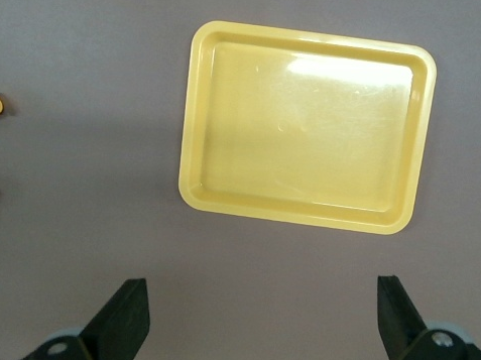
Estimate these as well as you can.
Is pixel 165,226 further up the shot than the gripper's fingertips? Yes
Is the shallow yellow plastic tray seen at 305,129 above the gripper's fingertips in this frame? Yes
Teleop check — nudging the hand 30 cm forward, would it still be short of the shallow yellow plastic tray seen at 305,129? Yes
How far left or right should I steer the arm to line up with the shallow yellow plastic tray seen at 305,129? 3.8 cm right
